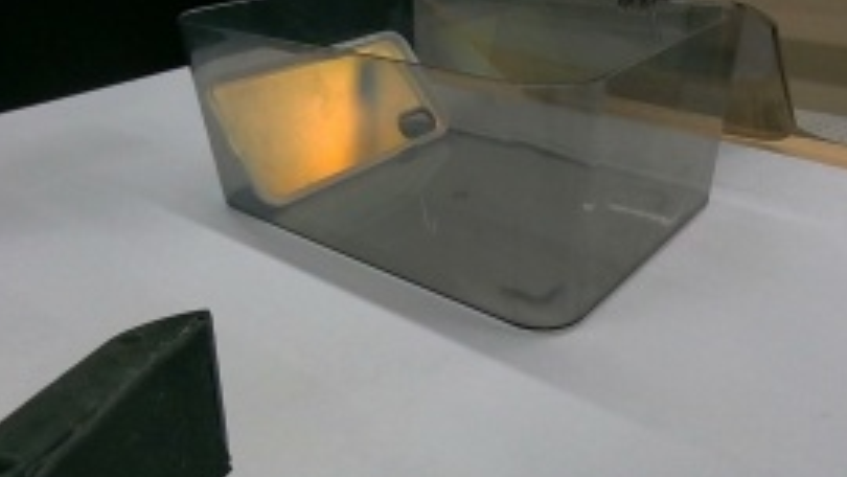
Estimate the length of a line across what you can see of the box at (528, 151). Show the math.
Physical size: about 24.9 cm
Endpoints: (209, 125), (712, 167)
Apparent size = sqrt((712 - 209)^2 + (167 - 125)^2) = 505 px
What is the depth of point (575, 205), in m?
0.241
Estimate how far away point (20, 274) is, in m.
0.317
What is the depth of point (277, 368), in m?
0.256
